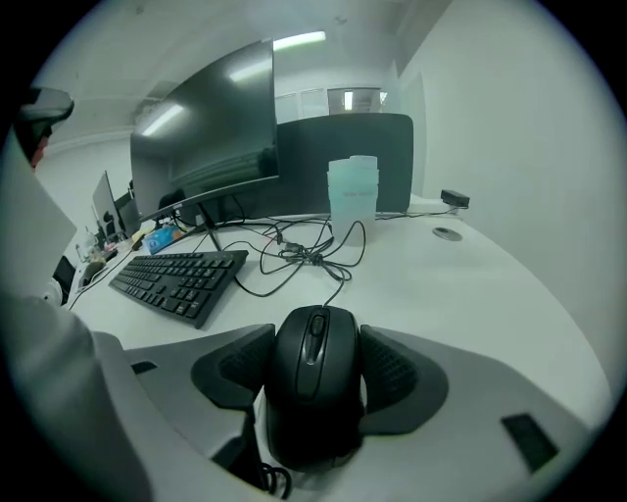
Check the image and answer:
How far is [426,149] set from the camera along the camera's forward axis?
52.37 inches

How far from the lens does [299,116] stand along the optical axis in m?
2.283

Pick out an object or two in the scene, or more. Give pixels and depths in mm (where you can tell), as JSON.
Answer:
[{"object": "desk", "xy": [491, 294]}, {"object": "pale bottle", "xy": [352, 196]}, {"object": "monitor", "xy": [212, 137]}, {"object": "black mouse", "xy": [316, 387], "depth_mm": 80}]

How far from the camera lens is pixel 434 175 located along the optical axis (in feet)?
4.264
